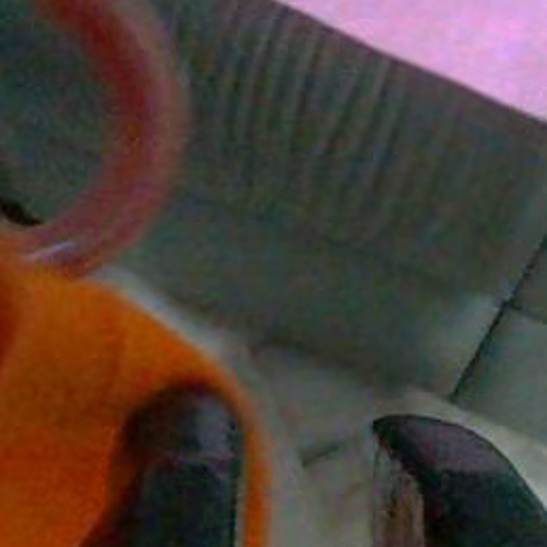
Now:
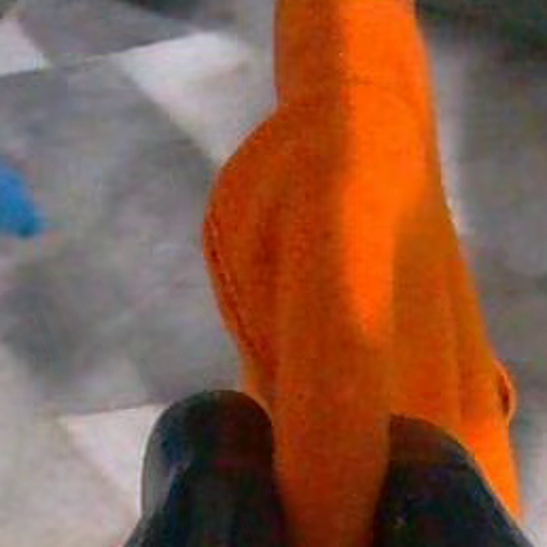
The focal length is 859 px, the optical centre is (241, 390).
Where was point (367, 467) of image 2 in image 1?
out of view
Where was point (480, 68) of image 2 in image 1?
[226, 358]
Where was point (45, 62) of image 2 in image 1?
out of view
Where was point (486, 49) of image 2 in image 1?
[234, 340]
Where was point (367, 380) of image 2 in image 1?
moved
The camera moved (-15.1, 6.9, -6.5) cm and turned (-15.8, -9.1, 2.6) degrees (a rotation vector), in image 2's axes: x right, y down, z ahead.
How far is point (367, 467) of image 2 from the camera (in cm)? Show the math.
Match in image 1: out of view, so can't triangulate
Estimated depth ≈ 7.2 cm
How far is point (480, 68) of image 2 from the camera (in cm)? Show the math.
Match in image 1: (226, 358)
Lens distortion: small
With the camera's turn undone = (226, 358) rotated by (15.8, 9.1, -2.6) degrees = (360, 107)
Parallax in x = 360 − 480 = -120 px
Pixels from centre = 360 − 241 = 119 px
Depth = (focal length × move right − pixels from centre × move ahead) ÷ parallax = (859 × (-15.1) − 119 × (-6.5)) ÷ (-120) = (-12970.9 − (-773.5)) ÷ (-120) = -12197.4 ÷ (-120) = 101.6 cm
